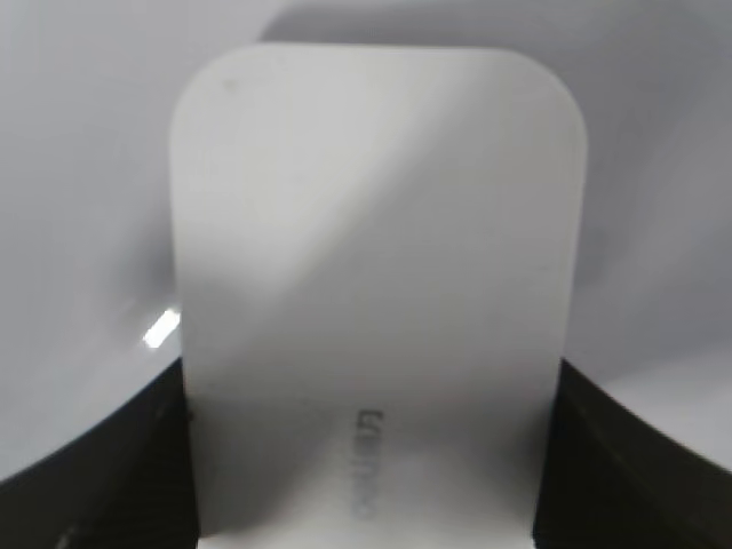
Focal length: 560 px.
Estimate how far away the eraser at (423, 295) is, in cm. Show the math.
Actual size: about 6.0 cm
Opposite edges: (178, 295), (570, 295)
Size in the image = 570 - 178 = 392 px
Depth = focal length * actual size / size in the image = 560 * 6.0 / 392 = 8.6 cm
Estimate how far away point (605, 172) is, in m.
0.117
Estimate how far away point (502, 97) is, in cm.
7.9
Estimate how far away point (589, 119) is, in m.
0.114
